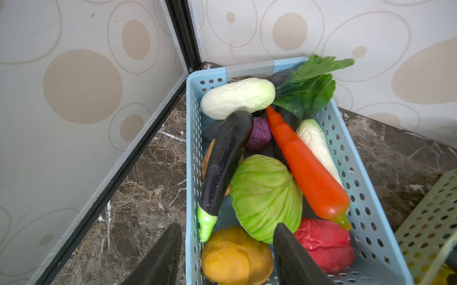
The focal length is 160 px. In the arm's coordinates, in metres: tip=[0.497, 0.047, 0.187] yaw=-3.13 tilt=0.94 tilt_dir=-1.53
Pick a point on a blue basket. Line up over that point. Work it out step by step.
Blue basket: pixel (378, 266)
Where the gripper would land: (228, 232)
Error right in the image ≈ 0.159 m
Error up in the image ≈ -0.031 m
Image right, in the arm's axes = (cos(yaw), sin(yaw)) = (cos(-3.13), sin(-3.13)) = (-1.000, -0.012)
Image up, in the arm's axes = (-sin(yaw), cos(yaw)) = (0.012, -1.000)
Move = error right × image right + error up × image up = 0.159 × (-1.000, -0.012) + (-0.031) × (0.012, -1.000) = (-0.159, 0.029) m
Goal = tip + move = (0.497, 0.047) + (-0.159, 0.029) = (0.338, 0.076) m
Distance to move = √((-0.159)² + 0.029²) = 0.162 m
Lined up to begin with (within 0.02 m)? 0.162 ≥ 0.02, so no
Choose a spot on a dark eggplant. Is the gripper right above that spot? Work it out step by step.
Dark eggplant: pixel (234, 134)
Where the gripper would land: (228, 232)
Error right in the image ≈ 0.009 m
Error up in the image ≈ 0.105 m
Image right, in the arm's axes = (cos(yaw), sin(yaw)) = (cos(-3.13), sin(-3.13)) = (-1.000, -0.012)
Image up, in the arm's axes = (-sin(yaw), cos(yaw)) = (0.012, -1.000)
Move = error right × image right + error up × image up = 0.009 × (-1.000, -0.012) + 0.105 × (0.012, -1.000) = (-0.008, -0.105) m
Goal = tip + move = (0.497, 0.047) + (-0.008, -0.105) = (0.489, -0.058) m
Distance to move = √((-0.008)² + (-0.105)²) = 0.105 m
Lined up (within 0.02 m)? 0.105 ≥ 0.02, so no
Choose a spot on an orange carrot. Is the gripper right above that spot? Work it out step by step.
Orange carrot: pixel (326, 195)
Where the gripper would land: (228, 232)
Error right in the image ≈ 0.104 m
Error up in the image ≈ 0.033 m
Image right, in the arm's axes = (cos(yaw), sin(yaw)) = (cos(-3.13), sin(-3.13)) = (-1.000, -0.012)
Image up, in the arm's axes = (-sin(yaw), cos(yaw)) = (0.012, -1.000)
Move = error right × image right + error up × image up = 0.104 × (-1.000, -0.012) + 0.033 × (0.012, -1.000) = (-0.104, -0.034) m
Goal = tip + move = (0.497, 0.047) + (-0.104, -0.034) = (0.393, 0.013) m
Distance to move = √((-0.104)² + (-0.034)²) = 0.109 m
Lined up (within 0.02 m)? 0.109 ≥ 0.02, so no
